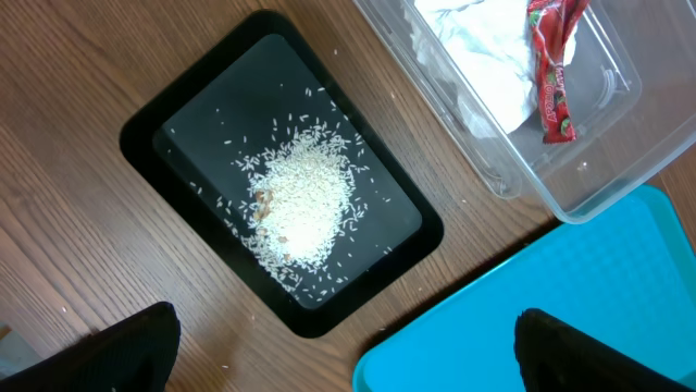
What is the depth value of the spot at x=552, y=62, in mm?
319
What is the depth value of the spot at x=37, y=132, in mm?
336
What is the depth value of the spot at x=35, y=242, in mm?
358
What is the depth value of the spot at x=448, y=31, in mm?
318
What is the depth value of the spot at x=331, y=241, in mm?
380
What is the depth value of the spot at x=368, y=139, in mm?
361
